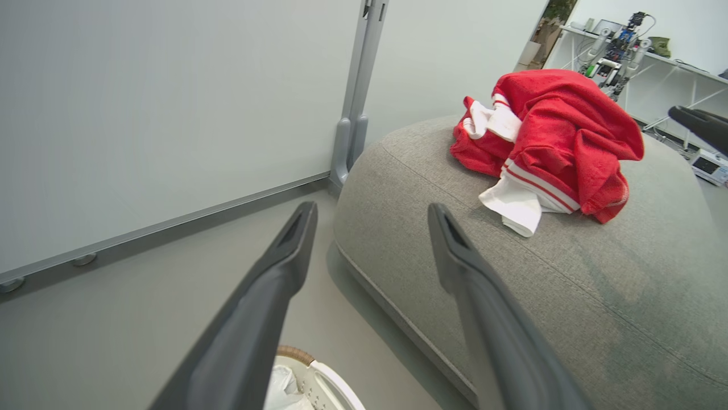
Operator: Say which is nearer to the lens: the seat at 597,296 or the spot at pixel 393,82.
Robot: the seat at 597,296
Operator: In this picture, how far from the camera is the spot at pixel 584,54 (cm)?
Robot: 285.8 centimetres
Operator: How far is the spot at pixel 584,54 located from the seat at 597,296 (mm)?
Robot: 3689 millimetres
